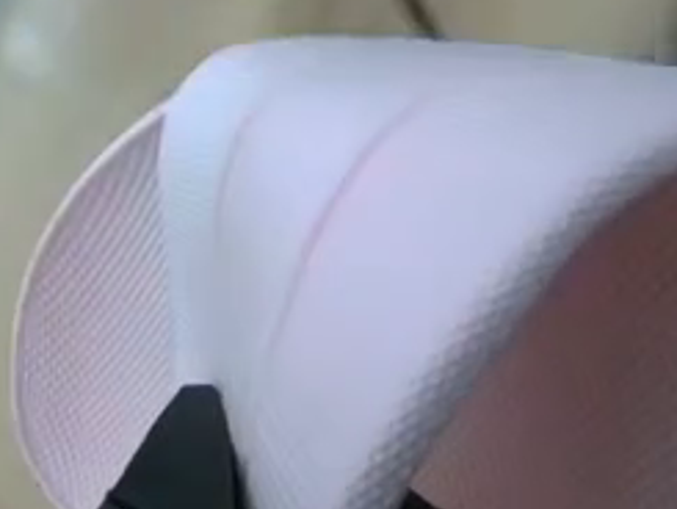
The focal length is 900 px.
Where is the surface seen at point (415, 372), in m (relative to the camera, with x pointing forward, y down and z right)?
(0.069, 0.009, 0.005)

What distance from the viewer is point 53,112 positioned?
41.2 cm

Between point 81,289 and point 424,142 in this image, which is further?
point 81,289

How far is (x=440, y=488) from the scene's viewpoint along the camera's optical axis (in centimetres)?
13.1

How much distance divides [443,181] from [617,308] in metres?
0.054

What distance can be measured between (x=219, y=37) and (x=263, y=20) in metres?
0.022

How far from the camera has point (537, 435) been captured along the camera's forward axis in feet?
0.430

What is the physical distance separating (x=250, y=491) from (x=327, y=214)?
0.091 feet

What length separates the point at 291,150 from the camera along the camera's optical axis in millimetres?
102

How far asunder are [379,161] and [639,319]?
2.11 inches

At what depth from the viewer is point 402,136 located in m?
0.089

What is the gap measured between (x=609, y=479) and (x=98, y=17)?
0.362 metres

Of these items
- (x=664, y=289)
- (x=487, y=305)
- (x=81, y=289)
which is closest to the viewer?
(x=487, y=305)

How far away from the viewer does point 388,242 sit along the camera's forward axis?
80 mm

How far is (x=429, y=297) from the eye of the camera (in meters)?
0.072

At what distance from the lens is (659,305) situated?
0.124 metres

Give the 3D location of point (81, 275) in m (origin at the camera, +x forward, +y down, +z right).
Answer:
(0.147, 0.003, -0.044)

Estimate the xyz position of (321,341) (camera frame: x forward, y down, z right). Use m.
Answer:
(0.081, 0.008, -0.002)

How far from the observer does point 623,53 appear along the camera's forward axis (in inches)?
17.90

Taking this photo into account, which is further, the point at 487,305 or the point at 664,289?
the point at 664,289

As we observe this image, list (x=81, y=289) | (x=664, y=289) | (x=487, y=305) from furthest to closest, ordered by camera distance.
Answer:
(x=81, y=289)
(x=664, y=289)
(x=487, y=305)

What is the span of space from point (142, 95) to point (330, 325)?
1.077ft

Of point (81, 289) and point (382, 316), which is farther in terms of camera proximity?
point (81, 289)
